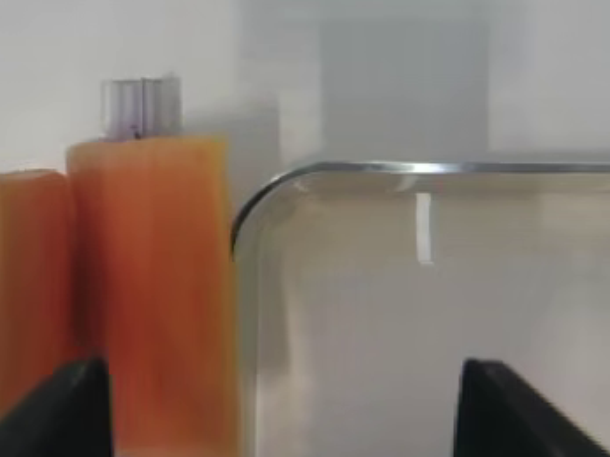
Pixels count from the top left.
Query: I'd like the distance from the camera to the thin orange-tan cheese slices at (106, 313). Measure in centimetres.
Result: It's 22 cm away.
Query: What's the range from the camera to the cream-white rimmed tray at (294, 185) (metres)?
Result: Its depth is about 0.26 m.
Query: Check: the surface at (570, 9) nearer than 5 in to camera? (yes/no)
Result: no
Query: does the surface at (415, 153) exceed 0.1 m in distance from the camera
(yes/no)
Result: yes
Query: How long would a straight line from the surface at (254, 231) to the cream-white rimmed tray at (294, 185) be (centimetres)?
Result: That's roughly 2 cm.
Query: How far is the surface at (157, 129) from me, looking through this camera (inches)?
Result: Around 10 in.
